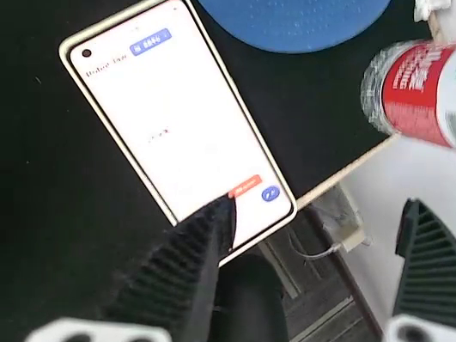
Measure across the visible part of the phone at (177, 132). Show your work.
Real size ≈ 7.7 cm
Endpoints: (129, 160), (239, 97)
Apparent size = √((239 - 129)² + (160 - 97)²) = 127 px
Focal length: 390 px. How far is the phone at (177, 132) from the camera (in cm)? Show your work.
Depth = focal length × real size / apparent size = 390 × 7.7 / 127 = 23.6 cm
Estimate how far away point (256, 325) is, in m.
0.667
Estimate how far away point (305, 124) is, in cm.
27.6
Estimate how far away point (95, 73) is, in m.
0.217
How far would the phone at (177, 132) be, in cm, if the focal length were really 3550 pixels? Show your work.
Depth = focal length × real size / apparent size = 3550 × 7.7 / 127 = 215.2 cm
